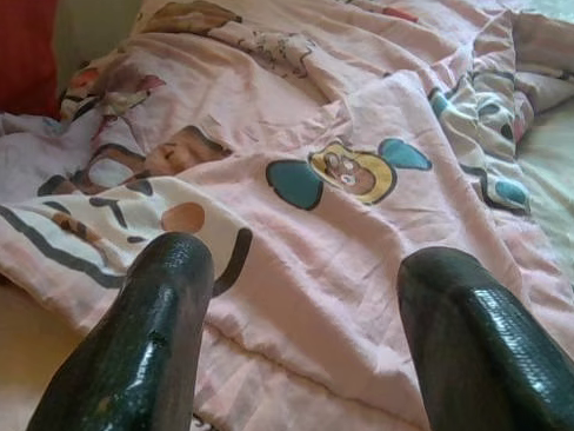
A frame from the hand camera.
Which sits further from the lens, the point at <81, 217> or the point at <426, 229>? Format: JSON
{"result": "point at <426, 229>"}
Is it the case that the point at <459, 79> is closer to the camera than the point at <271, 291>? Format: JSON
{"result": false}
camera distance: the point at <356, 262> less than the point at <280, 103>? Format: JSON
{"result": true}
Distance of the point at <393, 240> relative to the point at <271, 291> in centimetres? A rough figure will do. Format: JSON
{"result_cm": 11}
